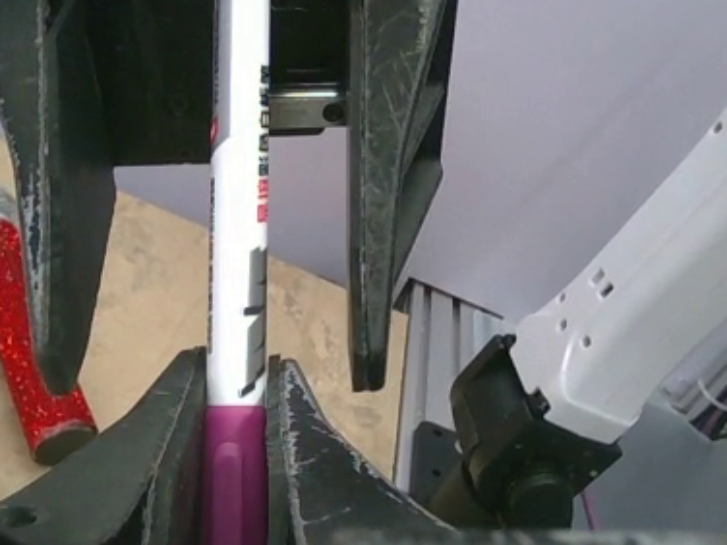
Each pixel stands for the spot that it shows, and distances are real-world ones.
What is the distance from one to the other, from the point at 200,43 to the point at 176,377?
0.268 feet

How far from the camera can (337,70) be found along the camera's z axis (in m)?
0.179

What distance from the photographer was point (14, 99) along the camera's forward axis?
0.134 metres

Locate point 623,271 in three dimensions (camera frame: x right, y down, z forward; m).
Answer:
(0.123, -0.001, 0.374)

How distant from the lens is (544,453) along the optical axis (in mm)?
408

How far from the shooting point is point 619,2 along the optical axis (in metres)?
0.591

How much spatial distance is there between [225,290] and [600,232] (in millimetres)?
619

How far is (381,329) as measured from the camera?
0.137 m

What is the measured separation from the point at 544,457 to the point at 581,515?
0.205 meters

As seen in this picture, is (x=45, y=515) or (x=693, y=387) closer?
(x=45, y=515)

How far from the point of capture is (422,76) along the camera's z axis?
0.457 feet

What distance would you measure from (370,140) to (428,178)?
0.153 ft

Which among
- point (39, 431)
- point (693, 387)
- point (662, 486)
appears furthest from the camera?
point (693, 387)

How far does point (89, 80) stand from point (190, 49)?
24mm

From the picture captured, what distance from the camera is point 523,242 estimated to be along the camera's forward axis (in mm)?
714

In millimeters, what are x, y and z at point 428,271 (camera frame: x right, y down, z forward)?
(61, -1, 744)

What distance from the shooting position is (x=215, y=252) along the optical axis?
0.131 meters

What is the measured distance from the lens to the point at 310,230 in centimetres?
71.3

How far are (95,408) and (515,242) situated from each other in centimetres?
41.3

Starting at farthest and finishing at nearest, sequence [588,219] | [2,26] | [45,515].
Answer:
[588,219], [2,26], [45,515]

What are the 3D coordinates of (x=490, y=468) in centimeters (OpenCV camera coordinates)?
(6.6, 10.4, 41.2)

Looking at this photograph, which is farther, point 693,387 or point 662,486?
point 693,387

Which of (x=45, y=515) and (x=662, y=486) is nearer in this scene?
(x=45, y=515)
